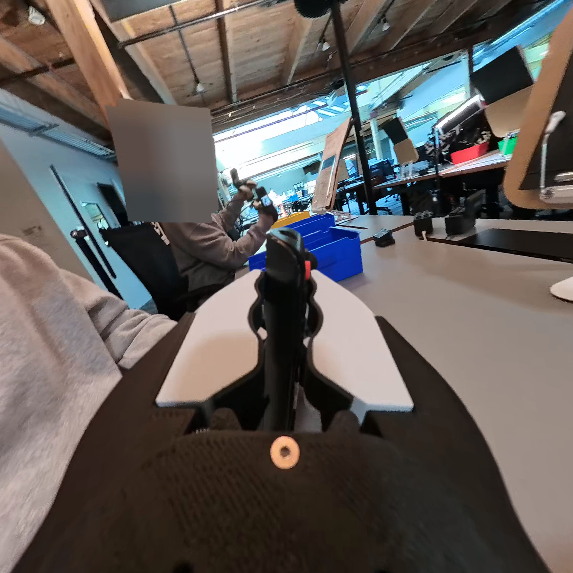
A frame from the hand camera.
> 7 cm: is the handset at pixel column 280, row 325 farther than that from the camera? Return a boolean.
True
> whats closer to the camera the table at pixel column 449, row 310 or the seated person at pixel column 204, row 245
The table sits closer.
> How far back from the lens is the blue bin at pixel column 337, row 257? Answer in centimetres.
Roughly 57.6 cm.
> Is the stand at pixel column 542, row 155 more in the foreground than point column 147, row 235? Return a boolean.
True
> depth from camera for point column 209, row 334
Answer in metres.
Roughly 0.084 m.
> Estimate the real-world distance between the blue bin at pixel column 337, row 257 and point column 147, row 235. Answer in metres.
1.188 m
